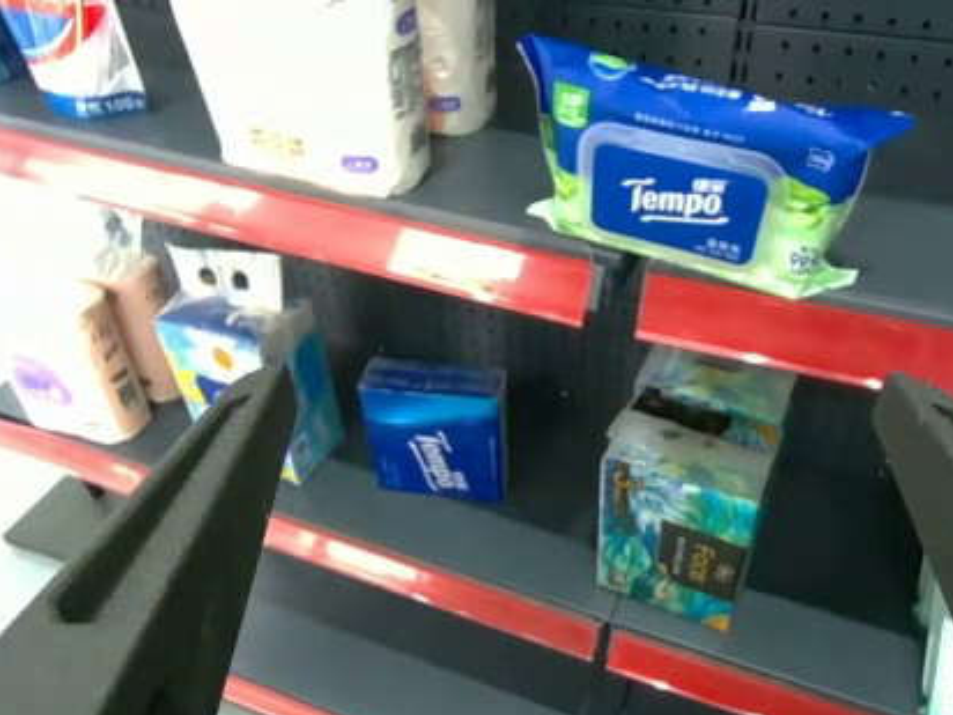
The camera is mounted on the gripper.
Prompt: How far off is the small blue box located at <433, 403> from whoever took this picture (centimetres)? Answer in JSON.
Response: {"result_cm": 77.7}

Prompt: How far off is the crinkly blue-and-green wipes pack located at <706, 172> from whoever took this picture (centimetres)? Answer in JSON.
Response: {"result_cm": 39.3}

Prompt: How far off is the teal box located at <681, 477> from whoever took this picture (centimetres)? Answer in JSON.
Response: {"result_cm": 61.3}

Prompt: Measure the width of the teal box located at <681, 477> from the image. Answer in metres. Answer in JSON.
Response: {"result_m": 0.132}

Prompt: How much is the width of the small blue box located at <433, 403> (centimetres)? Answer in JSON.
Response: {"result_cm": 14.9}

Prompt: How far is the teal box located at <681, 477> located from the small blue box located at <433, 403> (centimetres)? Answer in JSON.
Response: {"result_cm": 28.3}

